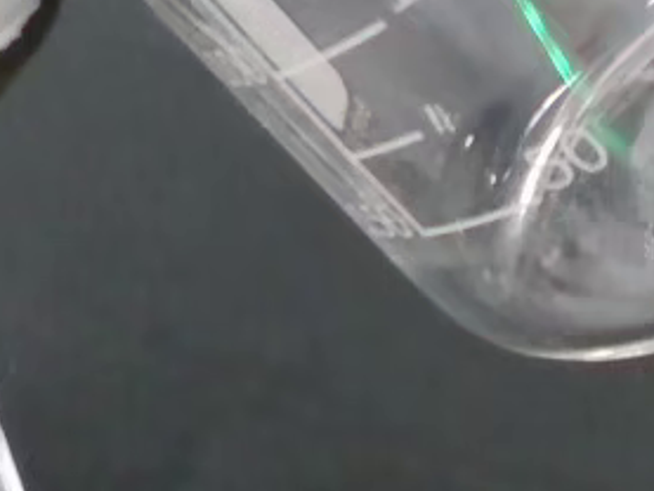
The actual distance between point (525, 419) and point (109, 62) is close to 0.183m.
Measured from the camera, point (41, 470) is 0.327m away.
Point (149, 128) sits 0.415m from the camera.
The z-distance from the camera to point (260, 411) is 0.336m.
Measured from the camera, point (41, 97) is 0.430m away.
